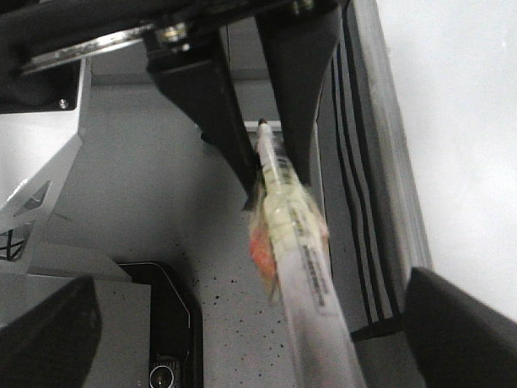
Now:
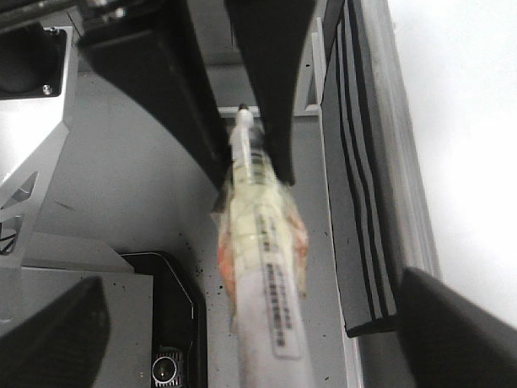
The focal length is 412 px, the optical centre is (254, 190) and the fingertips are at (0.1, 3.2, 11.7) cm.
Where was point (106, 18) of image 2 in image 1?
[176, 50]
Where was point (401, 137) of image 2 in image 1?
[397, 150]
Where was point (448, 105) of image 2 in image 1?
[438, 120]
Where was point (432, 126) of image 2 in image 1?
[424, 139]
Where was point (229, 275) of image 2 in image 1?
[266, 259]
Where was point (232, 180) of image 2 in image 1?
[263, 181]
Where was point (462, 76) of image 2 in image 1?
[451, 95]
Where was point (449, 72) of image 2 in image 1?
[438, 92]
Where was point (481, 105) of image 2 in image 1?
[468, 120]
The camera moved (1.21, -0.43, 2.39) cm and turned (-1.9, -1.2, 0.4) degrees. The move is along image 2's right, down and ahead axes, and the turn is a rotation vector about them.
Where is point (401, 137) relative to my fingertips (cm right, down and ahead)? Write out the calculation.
Same point in image 1: (397, 150)
Lens distortion: small
With the camera's turn undone = (397, 150) rotated by (1.9, 1.2, -0.4) degrees = (407, 135)
Shift in x = 407 - 401 = 6 px, too small to triangulate
Depth ≈ 26.6 cm
Right of the camera = (x - centre x) · depth / focal length = (401 - 254) · 26.6 / 412 = 9.5 cm
Down from the camera = (y - centre y) · depth / focal length = (137 - 190) · 26.6 / 412 = -3.4 cm
From the fingertips = (right, down, depth) - fingertips = (9.5, -3.4, 26.6) - (0.1, 3.2, 11.7) = (9.4, -6.6, 14.9) cm
Would the fingertips close on that exact spot? no
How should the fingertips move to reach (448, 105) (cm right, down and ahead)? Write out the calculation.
Same point in image 1: (438, 120)
Lens distortion: small
With the camera's turn undone = (438, 120) rotated by (1.9, 1.2, -0.4) degrees = (449, 104)
Shift in x = 449 - 448 = 1 px, too small to triangulate
Depth ≈ 24.7 cm
Right of the camera = (x - centre x) · depth / focal length = (448 - 254) · 24.7 / 412 = 11.6 cm
Down from the camera = (y - centre y) · depth / focal length = (105 - 190) · 24.7 / 412 = -5.1 cm
From the fingertips = (right, down, depth) - fingertips = (11.6, -5.1, 24.7) - (0.1, 3.2, 11.7) = (11.5, -8.3, 13.0) cm
Would the fingertips close on that exact spot? no
